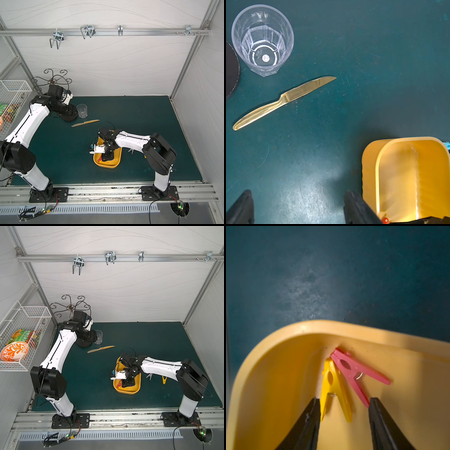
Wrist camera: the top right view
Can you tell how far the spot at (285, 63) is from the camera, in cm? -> 30cm.
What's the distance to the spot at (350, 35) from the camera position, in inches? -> 14in.
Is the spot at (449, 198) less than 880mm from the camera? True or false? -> True.
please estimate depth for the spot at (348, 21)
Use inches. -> 14in.
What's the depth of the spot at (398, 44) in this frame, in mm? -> 405mm.
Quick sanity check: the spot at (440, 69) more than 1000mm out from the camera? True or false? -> False.
